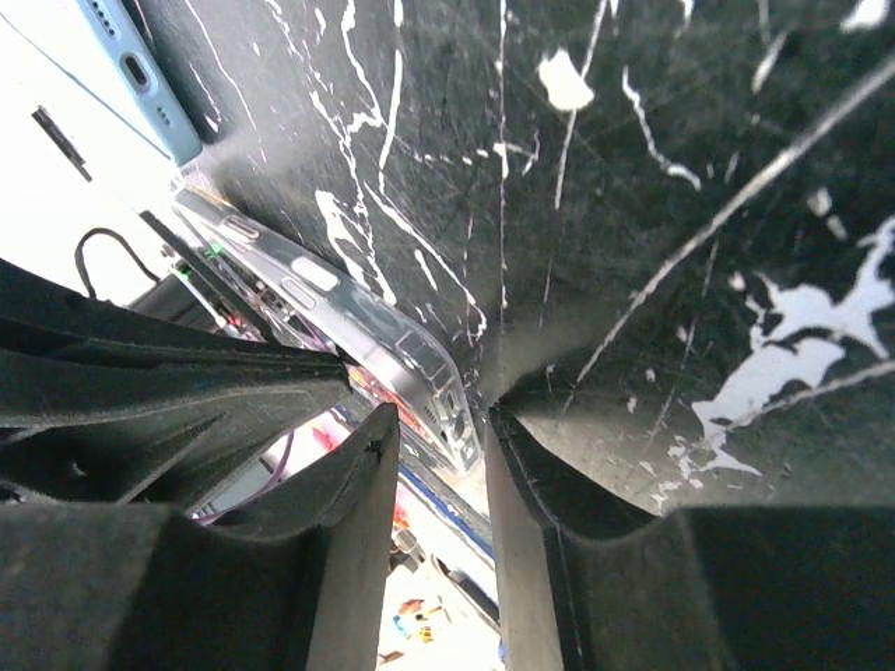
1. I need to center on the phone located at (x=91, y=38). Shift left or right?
Left, no doubt.
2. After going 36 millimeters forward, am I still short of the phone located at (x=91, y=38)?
yes
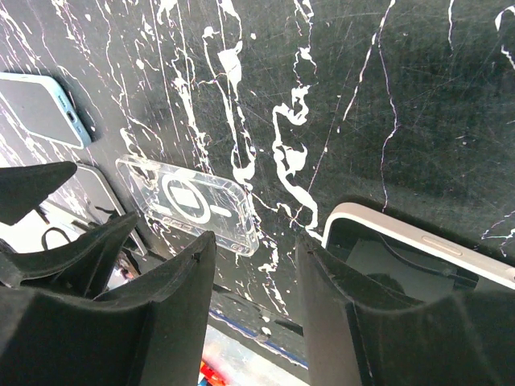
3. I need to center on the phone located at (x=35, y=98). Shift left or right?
Left, no doubt.
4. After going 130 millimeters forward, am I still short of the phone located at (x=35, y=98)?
yes
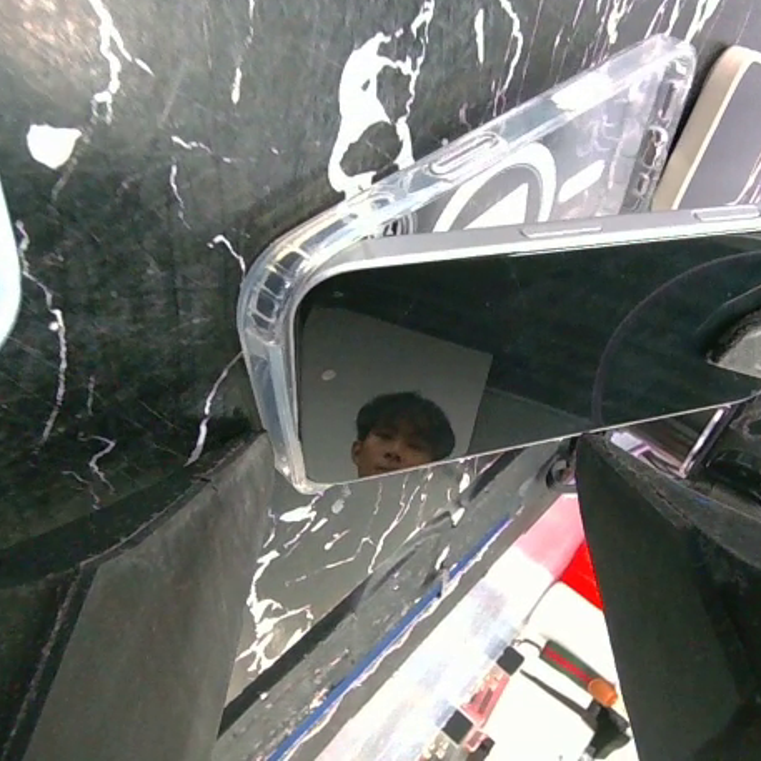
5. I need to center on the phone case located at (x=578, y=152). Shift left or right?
Right, no doubt.
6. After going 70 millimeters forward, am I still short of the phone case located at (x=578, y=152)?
yes
